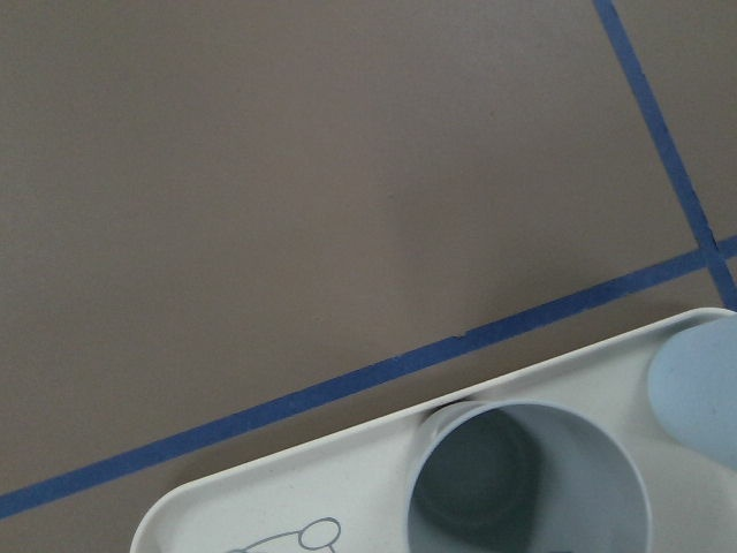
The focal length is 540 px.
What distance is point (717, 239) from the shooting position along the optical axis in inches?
10.41

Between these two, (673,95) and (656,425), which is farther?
(673,95)

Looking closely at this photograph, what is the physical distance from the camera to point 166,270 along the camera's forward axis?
0.254m

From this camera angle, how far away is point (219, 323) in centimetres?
25.2

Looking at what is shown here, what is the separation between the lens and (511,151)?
0.267m

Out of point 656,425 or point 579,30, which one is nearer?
point 656,425

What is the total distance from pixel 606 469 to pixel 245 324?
0.529ft

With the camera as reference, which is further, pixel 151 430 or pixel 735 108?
pixel 735 108

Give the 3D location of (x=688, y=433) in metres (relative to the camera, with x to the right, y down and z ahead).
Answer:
(0.132, 0.064, 0.221)

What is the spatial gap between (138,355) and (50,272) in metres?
0.058

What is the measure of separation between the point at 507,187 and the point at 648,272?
8.0 cm

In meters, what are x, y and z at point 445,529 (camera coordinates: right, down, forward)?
(0.033, 0.109, 0.233)

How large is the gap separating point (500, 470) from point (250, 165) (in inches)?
7.31

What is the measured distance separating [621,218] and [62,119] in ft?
0.916

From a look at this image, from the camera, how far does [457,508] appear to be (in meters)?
0.240

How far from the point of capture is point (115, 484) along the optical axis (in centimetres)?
24.1

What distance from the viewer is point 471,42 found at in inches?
10.80

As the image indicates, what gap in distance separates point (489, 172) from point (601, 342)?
0.097 metres

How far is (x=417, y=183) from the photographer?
264 mm

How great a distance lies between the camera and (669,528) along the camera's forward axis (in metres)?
0.243

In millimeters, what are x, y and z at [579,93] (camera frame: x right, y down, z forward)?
(107, -95, 272)
